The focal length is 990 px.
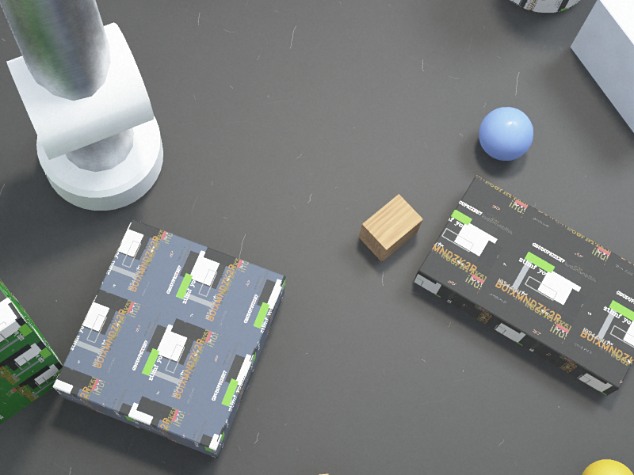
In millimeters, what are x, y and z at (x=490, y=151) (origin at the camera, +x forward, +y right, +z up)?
(786, 137, 68)

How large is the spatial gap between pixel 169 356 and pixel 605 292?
0.326m

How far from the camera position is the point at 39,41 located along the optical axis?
60.2 cm

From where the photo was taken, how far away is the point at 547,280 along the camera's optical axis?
2.449 ft

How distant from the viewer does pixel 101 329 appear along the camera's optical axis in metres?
0.696

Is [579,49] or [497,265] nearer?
[497,265]

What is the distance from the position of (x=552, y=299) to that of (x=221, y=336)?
248mm

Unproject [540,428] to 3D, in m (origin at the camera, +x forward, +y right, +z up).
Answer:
(0.736, 0.166, -0.142)

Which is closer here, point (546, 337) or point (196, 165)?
point (546, 337)

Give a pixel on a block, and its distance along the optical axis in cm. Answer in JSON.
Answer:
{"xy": [390, 227], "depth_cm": 75.2}

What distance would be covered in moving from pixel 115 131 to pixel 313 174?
17.6 centimetres

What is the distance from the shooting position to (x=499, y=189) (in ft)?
2.525

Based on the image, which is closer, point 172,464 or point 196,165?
point 172,464

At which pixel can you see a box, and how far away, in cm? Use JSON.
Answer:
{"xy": [172, 338], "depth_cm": 69.7}

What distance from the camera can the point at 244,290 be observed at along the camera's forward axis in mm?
712

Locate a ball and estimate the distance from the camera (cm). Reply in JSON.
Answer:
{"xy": [506, 134], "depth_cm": 77.2}

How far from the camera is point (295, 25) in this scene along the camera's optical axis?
0.840 metres

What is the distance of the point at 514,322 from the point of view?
73.4cm

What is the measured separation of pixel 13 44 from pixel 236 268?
283 millimetres

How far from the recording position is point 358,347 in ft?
2.457
